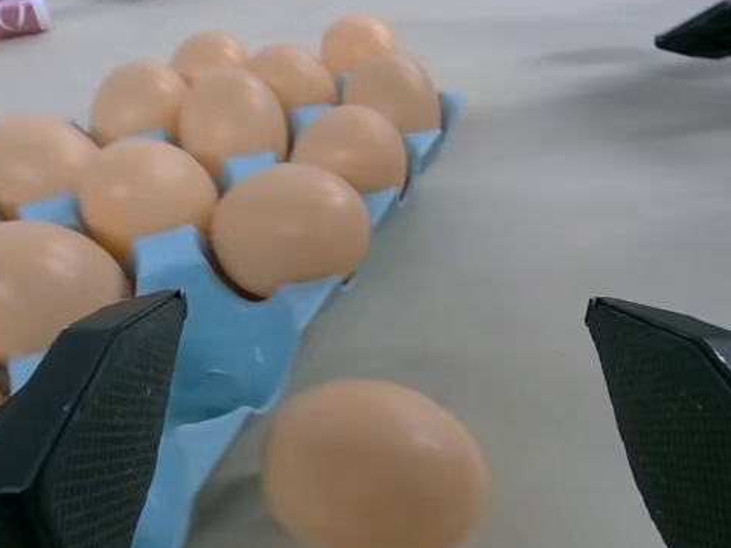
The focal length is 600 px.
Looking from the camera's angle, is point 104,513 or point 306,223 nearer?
point 104,513

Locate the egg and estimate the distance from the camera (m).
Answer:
(375,471), 0.122 m

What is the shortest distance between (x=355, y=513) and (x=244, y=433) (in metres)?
0.056

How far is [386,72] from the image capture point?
24.5 cm

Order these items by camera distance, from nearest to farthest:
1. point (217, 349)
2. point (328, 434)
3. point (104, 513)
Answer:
point (104, 513) → point (328, 434) → point (217, 349)

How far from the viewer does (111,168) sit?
0.600 feet

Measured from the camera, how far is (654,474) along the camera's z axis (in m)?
0.083

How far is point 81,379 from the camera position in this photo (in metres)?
0.066

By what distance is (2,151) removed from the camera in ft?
0.674

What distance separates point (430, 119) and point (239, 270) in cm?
11.1

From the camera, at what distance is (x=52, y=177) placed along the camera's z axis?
205 millimetres

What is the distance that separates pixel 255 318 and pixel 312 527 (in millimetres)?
65

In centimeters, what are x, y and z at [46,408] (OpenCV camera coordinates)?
(-3.4, 1.4, 6.2)

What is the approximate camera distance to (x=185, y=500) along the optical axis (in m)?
0.124

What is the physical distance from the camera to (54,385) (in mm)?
65

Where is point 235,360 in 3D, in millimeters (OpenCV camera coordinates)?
(-37, 25, 171)

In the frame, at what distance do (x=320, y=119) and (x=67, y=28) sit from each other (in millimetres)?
324

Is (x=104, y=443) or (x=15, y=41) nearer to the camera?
(x=104, y=443)
